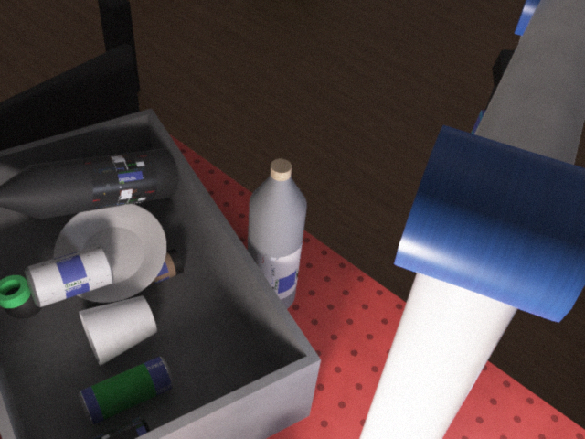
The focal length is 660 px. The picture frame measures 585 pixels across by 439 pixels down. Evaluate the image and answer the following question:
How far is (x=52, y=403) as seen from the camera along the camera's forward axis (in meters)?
1.01

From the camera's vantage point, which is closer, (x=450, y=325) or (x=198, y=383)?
(x=450, y=325)

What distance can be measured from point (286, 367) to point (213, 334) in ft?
0.83

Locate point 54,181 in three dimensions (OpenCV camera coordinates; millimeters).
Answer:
(-370, -59, 1030)

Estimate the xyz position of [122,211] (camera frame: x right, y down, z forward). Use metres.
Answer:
(-0.299, -0.014, 1.162)

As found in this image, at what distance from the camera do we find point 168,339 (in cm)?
109.9

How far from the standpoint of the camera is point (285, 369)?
891 mm

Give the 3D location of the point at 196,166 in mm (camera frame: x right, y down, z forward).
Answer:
(-200, -110, 1384)

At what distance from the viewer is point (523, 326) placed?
2.22 meters

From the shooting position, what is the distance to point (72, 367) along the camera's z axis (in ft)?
3.45

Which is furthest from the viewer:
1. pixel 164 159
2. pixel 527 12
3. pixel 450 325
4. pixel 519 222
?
pixel 164 159

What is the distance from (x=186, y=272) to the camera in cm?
119.6

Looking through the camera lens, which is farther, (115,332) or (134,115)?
(134,115)

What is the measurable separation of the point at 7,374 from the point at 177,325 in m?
0.27

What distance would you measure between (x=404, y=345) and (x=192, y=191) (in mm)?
736

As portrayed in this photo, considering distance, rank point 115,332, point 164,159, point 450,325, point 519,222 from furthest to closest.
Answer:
point 164,159
point 115,332
point 450,325
point 519,222

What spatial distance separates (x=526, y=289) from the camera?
1.105 ft

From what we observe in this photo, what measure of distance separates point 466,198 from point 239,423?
666 millimetres

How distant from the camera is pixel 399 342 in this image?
461 millimetres

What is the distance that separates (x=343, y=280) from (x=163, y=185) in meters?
0.37

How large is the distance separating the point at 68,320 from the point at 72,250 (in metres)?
0.12

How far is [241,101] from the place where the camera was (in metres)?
2.92
